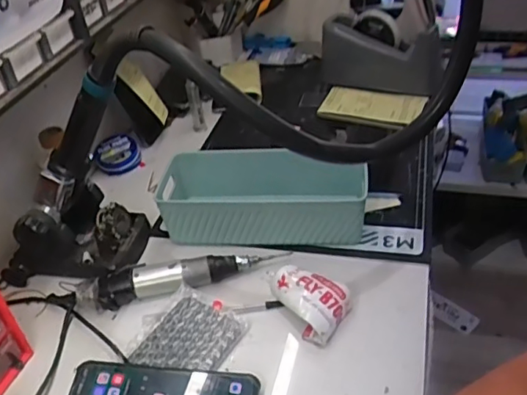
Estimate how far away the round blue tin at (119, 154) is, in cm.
80.1
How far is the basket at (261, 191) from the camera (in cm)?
64.8
